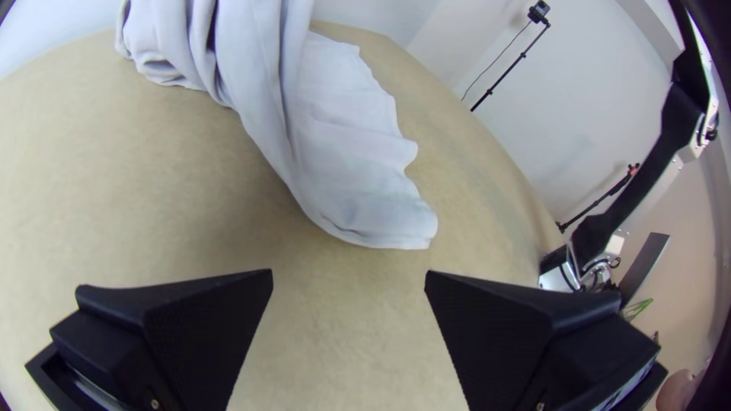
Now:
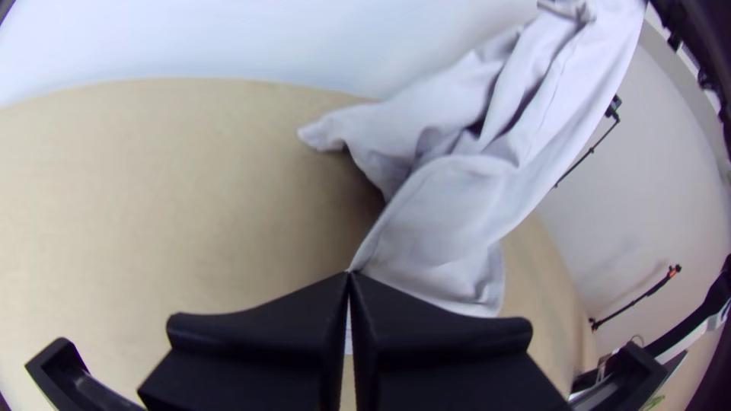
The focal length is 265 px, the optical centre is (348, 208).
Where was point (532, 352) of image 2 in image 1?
[473, 219]
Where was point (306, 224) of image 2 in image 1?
[171, 98]
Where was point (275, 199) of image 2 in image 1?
[147, 86]
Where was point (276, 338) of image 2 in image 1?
on the gripper
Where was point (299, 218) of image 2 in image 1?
[166, 95]
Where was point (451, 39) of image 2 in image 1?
out of view
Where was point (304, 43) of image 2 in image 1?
out of view
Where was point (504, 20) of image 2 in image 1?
out of view
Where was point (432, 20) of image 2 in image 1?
out of view
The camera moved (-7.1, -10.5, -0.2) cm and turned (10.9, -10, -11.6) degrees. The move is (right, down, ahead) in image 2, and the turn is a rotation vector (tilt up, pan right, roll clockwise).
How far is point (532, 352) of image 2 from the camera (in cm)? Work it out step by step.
Match in image 1: (473, 219)
Lens distortion: too large to triangulate
Depth: about 27.3 cm
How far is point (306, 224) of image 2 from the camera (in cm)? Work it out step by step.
Match in image 1: (171, 98)
Lens distortion: too large to triangulate
Depth: about 23.3 cm
